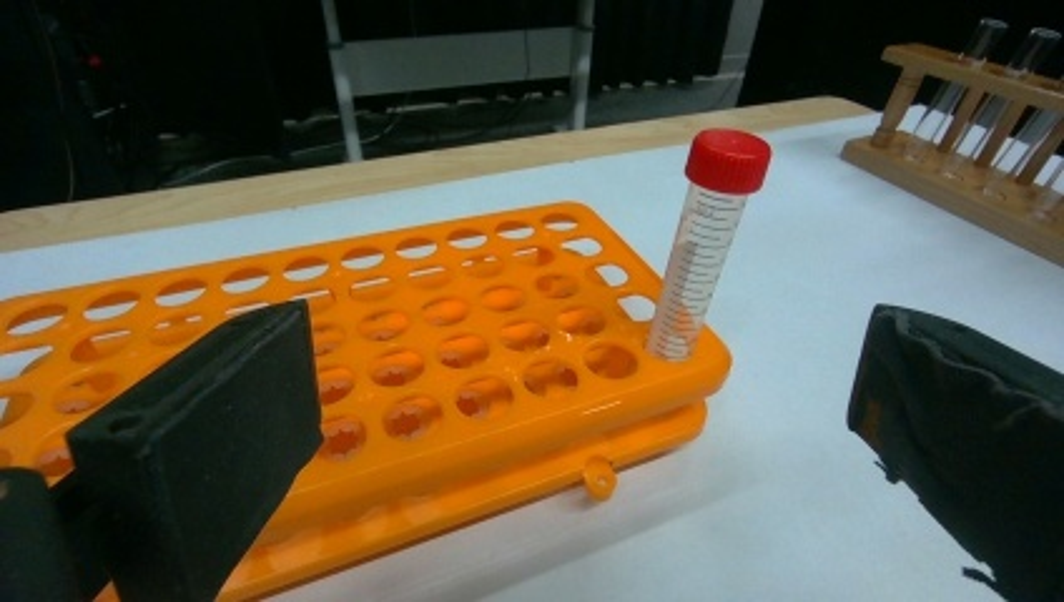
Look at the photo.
(1) open gripper how much for the red cap located at (728, 156) in inches? Just the number.
Solution: 0.8
(2) Of the red cap located at (728, 156) and the orange plastic rack located at (498, 392), which lies nearer to the camera?
Solution: red cap
(3) Straight-line distance, the orange plastic rack located at (498, 392) to the red cap located at (728, 156) in inches? Just the number.
Solution: 3.9
